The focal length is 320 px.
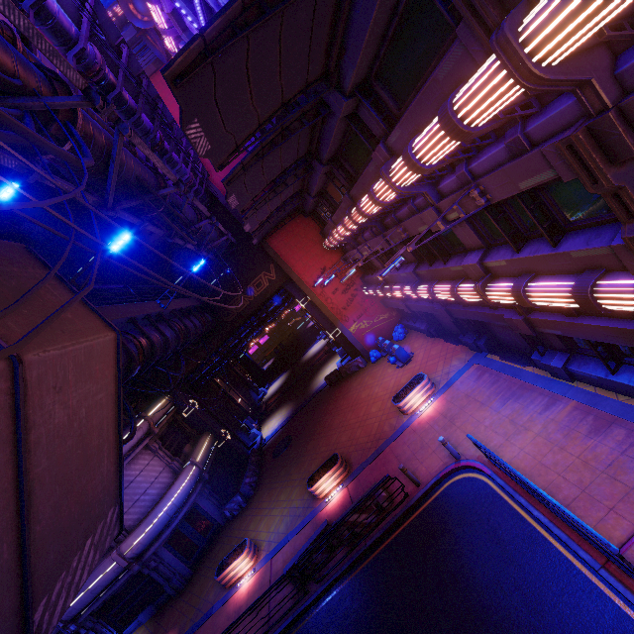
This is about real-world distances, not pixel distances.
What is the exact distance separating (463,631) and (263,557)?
10.9 meters

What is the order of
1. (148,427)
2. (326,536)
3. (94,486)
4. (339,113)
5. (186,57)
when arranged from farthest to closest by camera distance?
(148,427) > (326,536) > (339,113) > (94,486) > (186,57)

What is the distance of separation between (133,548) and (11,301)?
1893 centimetres

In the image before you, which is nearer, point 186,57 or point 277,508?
point 186,57

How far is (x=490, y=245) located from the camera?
9.88 meters

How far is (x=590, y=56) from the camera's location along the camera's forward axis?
4.38 m

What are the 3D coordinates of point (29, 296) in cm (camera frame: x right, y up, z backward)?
(-178, 13, -196)

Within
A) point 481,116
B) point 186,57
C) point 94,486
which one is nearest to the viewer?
point 186,57

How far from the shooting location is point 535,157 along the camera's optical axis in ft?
19.5

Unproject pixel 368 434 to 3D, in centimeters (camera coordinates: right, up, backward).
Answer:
(281, -646, -1745)

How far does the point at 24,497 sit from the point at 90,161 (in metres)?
5.06

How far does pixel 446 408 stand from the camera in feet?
47.4

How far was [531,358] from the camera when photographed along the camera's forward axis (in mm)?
12117

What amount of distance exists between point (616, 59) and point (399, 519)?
1332 centimetres

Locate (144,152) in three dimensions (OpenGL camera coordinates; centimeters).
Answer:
(-449, 429, -824)

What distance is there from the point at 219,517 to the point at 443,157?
80.5 feet

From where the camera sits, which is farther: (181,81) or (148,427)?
(148,427)

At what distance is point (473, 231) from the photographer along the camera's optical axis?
990 centimetres

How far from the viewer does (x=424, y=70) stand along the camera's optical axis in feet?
24.1

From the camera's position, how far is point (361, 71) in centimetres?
822

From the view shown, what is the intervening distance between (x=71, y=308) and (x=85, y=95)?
4023mm

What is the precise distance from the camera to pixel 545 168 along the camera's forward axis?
5953mm

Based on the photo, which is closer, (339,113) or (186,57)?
(186,57)
